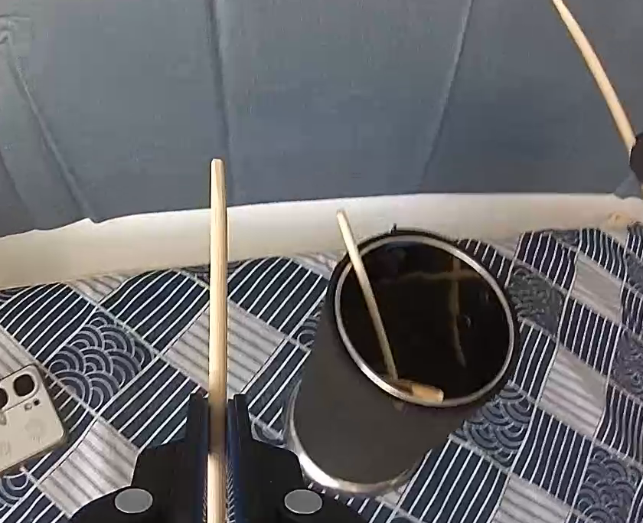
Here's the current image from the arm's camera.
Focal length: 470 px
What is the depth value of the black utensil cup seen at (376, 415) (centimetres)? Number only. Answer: 21.9
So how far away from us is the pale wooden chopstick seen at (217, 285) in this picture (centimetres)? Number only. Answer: 13.3
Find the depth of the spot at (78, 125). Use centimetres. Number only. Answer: 34.5
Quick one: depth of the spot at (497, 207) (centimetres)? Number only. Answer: 54.0
